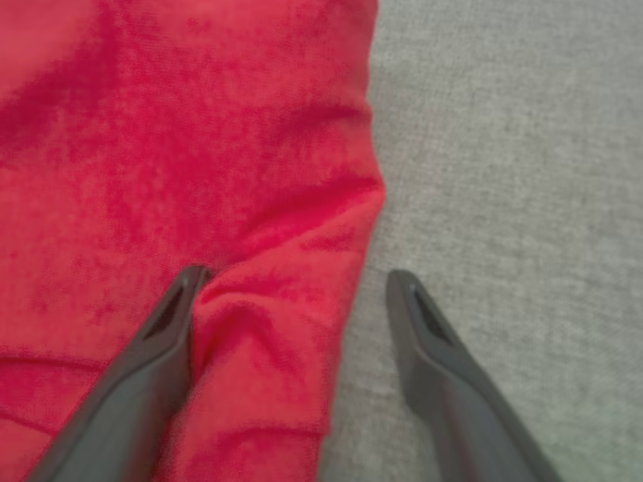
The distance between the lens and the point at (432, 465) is 8.0 centimeters.
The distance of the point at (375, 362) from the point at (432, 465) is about 2.1 centimeters.
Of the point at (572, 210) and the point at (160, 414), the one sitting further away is the point at (572, 210).
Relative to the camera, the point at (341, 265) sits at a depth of 9.4 centimeters.
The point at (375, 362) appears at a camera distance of 9.1 centimeters.
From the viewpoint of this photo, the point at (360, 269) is 9.9 centimeters away.
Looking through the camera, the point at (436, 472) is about 8.0 centimeters away.
